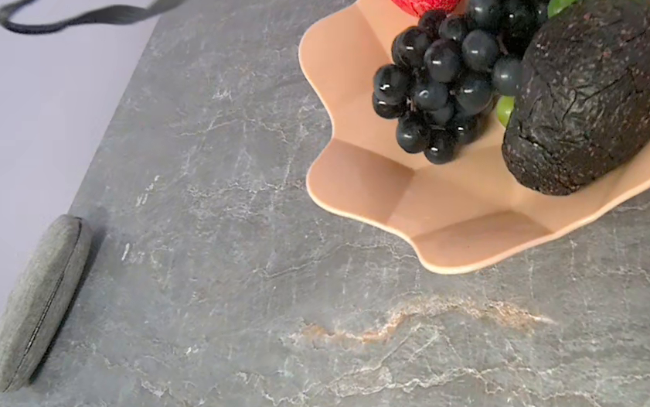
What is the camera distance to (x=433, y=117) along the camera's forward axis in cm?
27.2

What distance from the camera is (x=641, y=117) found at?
16.6 centimetres

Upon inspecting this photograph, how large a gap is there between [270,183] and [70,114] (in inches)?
15.46

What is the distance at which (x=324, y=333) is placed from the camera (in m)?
0.339

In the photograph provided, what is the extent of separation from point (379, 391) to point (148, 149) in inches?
15.80

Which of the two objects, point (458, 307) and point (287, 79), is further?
point (287, 79)

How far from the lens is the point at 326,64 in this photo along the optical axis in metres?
0.324

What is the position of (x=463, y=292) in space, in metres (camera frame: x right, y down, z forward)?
(0.074, 0.045, 0.271)

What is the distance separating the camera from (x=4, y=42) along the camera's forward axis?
27.35 inches

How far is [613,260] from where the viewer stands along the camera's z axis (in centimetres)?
21.3

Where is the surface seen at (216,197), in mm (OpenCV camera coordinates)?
(-81, -4, 485)

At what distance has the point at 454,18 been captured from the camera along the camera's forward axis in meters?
0.248

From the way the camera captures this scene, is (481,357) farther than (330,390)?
No

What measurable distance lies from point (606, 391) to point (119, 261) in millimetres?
475

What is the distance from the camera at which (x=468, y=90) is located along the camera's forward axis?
24.5cm

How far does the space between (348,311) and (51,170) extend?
20.56 inches

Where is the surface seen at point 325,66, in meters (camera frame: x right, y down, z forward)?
(0.004, -0.076, 0.323)

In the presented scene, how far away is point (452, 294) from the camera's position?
0.276 m

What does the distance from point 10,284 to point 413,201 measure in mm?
618

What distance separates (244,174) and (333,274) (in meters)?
0.148

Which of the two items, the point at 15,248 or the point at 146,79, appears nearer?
the point at 146,79

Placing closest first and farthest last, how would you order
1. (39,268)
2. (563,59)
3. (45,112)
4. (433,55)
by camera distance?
1. (563,59)
2. (433,55)
3. (39,268)
4. (45,112)

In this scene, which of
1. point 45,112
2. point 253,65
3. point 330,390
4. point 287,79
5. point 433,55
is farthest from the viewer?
point 45,112
